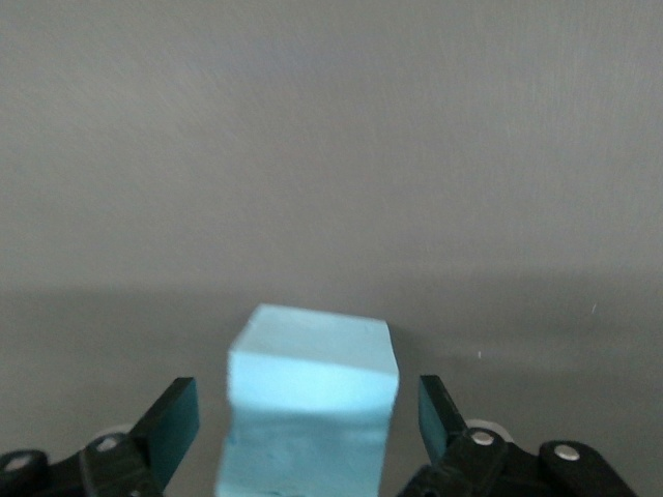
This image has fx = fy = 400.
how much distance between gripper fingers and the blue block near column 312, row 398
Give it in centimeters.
2.1 centimeters
